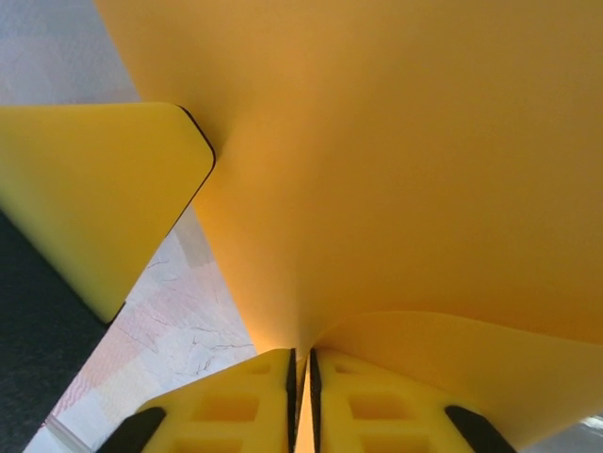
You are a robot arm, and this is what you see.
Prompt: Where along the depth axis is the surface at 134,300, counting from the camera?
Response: About 14.9 cm.

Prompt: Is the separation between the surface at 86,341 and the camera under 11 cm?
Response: Yep.

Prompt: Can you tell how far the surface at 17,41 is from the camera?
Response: About 11.2 cm.

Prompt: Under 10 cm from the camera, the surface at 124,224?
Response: Yep.

